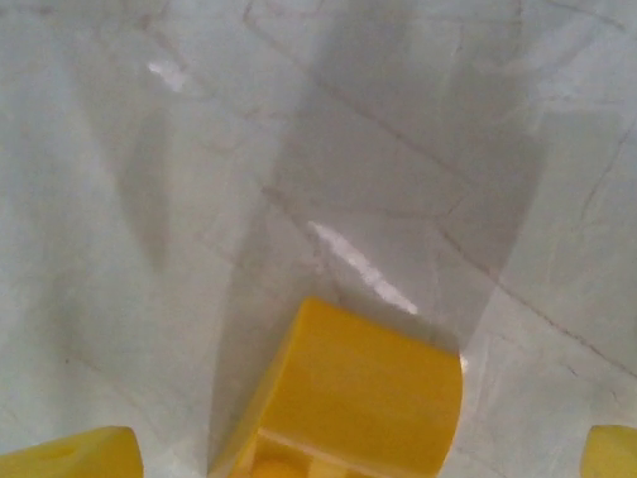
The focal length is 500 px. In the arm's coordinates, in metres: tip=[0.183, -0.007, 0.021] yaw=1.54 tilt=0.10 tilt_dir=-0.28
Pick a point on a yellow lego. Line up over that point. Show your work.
Yellow lego: at (343, 439)
Going straight down, the gripper lands at: (361, 452)
Gap right in the picture ≈ -0.002 m
Gap up in the picture ≈ 0.016 m
Picture right, in the arm's axes = (cos(yaw), sin(yaw)) = (cos(1.54), sin(1.54)) = (0.031, 1.000)
Picture up, in the arm's axes = (-sin(yaw), cos(yaw)) = (-1.000, 0.031)
Move = gap right × picture right + gap up × picture up = -0.002 × (0.031, 1.000) + 0.016 × (-1.000, 0.031) = (-0.016, -0.002) m
Goal = tip + move = (0.183, -0.007) + (-0.016, -0.002) = (0.167, -0.009) m
Distance to move = √((-0.016)² + (-0.002)²) = 0.016 m
Lined up before the move (within 0.02 m)? 0.016 < 0.02, so yes
